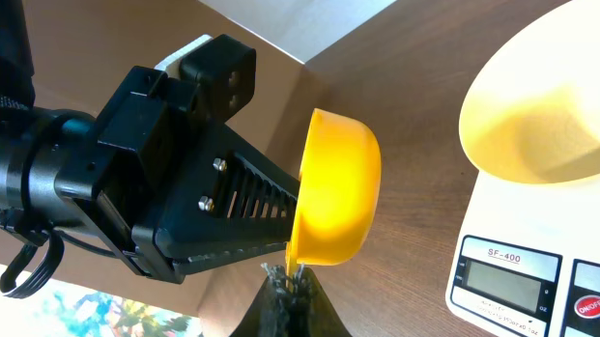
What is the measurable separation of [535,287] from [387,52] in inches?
17.61

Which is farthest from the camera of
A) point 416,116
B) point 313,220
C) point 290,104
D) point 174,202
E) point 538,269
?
point 290,104

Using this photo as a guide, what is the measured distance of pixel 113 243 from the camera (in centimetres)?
12.8

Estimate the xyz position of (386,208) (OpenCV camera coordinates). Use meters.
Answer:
(0.105, 0.048, 0.380)

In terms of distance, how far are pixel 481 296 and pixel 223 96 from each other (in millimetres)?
228

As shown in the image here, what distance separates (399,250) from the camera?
0.34 m

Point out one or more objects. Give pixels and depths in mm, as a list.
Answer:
- scoop [337,187]: 105 mm

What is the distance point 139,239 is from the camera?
0.12m

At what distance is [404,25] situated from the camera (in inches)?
21.31

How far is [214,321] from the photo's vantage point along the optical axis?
712 mm

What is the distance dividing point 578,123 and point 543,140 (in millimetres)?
20

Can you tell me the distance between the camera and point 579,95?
205mm

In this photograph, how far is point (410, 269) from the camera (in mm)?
313

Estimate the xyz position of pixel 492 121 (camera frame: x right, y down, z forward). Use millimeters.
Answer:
(139, -34, 226)

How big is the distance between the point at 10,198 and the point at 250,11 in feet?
2.72

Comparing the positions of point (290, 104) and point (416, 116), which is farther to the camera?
point (290, 104)

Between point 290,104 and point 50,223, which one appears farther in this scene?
point 290,104

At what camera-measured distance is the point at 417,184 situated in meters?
0.35
